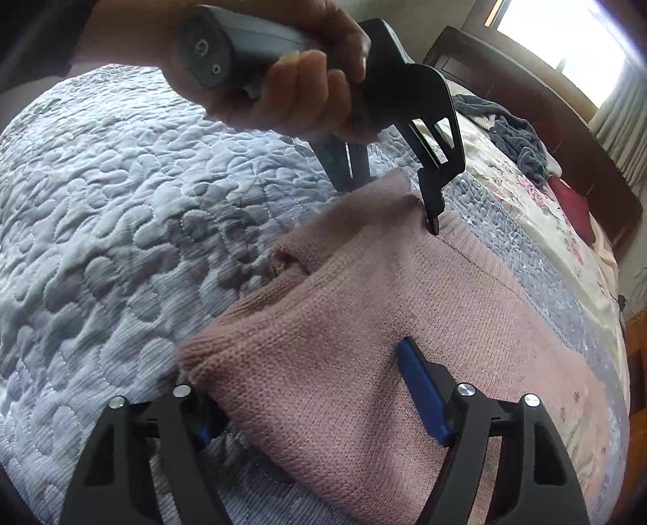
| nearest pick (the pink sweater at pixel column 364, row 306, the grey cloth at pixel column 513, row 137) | the pink sweater |
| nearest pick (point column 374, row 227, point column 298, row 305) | point column 298, row 305 |
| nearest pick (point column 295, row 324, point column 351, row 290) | point column 295, row 324 |
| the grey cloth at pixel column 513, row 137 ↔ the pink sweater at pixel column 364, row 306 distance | 106 cm |
